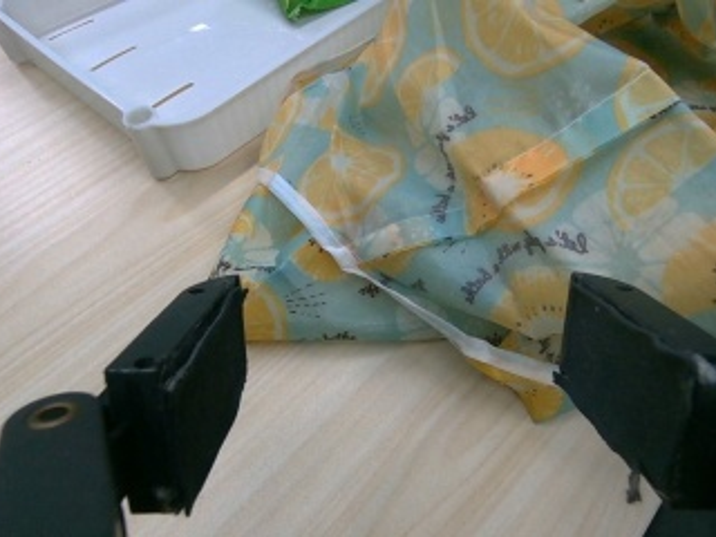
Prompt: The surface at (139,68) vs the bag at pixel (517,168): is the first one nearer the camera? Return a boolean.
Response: False

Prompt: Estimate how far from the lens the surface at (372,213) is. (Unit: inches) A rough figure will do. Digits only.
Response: 7

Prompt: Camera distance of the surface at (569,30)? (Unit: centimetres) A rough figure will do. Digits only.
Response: 15

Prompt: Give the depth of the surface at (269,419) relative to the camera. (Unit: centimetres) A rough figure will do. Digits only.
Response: 19

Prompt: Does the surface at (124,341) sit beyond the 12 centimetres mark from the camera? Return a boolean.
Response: True

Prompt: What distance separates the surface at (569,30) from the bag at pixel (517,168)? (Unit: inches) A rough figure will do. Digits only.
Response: 2

